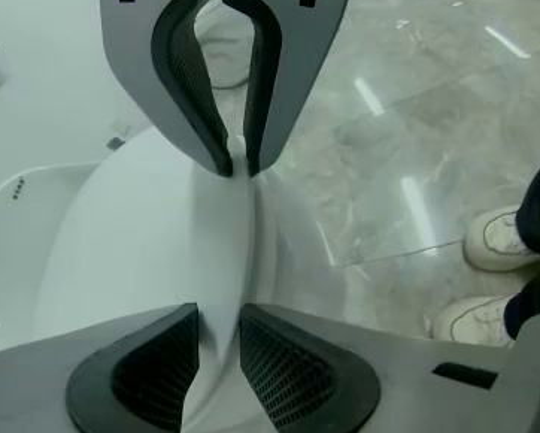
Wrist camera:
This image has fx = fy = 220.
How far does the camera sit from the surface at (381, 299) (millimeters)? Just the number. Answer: 486
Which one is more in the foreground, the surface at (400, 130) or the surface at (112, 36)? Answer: surface at (112, 36)
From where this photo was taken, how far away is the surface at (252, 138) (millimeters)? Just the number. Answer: 106
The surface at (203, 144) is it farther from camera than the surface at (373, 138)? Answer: no
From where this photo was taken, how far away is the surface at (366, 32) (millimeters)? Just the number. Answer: 770
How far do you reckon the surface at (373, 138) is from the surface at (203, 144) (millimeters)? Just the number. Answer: 638
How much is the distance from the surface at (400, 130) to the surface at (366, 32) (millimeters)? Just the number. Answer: 555
